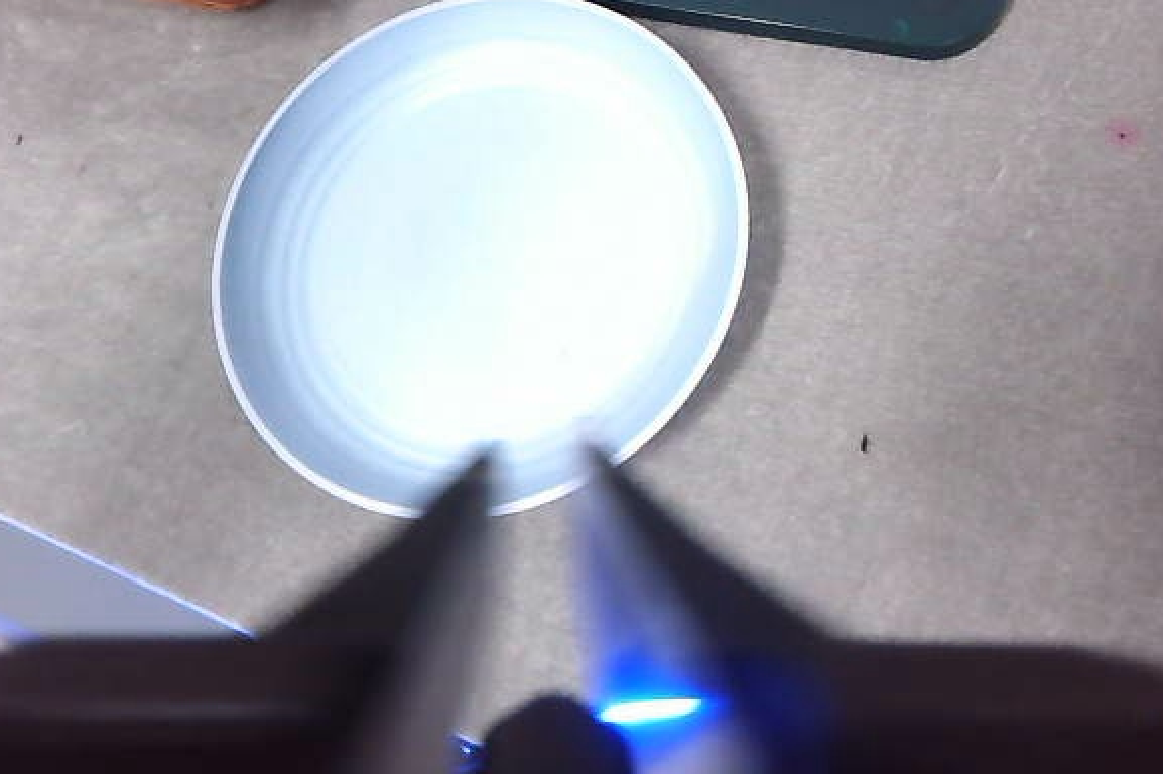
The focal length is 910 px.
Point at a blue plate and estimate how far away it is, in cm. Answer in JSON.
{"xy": [482, 238], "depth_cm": 35.1}
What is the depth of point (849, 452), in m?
0.293
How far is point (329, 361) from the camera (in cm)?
35.2
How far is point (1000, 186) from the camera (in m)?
0.307
